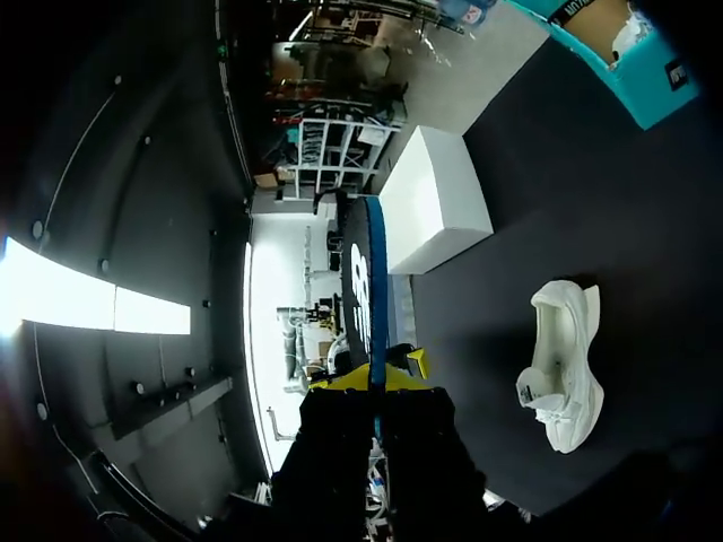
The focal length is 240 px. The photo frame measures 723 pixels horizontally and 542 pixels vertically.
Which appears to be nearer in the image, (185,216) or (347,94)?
(347,94)

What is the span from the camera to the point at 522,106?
33.3cm

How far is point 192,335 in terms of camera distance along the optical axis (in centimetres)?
312.5

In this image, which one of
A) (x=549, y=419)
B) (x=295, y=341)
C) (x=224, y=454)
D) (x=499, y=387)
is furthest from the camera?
(x=224, y=454)

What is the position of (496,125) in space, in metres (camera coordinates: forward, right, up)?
(0.424, 0.277, 0.358)

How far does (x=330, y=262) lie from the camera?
13.246 ft

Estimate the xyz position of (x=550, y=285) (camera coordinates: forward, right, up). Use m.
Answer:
(0.262, 0.234, -0.010)

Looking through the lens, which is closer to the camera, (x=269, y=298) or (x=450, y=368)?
(x=450, y=368)

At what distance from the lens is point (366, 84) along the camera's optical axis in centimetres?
350.1

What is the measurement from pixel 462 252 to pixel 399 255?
7.03 inches

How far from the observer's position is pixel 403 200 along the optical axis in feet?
2.061

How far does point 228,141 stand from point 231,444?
602.8 cm

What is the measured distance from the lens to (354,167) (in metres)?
3.976

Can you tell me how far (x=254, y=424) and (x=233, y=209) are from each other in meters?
4.652

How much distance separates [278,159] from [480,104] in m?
3.155

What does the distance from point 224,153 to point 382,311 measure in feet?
14.499

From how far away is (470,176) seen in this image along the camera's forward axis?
0.508 metres

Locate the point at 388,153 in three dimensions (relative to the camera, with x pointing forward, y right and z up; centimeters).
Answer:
(347.3, 15.5, 202.4)

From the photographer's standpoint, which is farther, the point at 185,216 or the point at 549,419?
the point at 185,216

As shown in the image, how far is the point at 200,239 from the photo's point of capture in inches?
138.22

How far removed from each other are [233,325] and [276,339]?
95.8 centimetres

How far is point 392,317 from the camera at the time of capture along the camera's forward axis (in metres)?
1.207

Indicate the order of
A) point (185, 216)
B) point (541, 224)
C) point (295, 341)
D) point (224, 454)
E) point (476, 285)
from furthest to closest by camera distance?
point (224, 454) > point (185, 216) > point (295, 341) > point (476, 285) > point (541, 224)
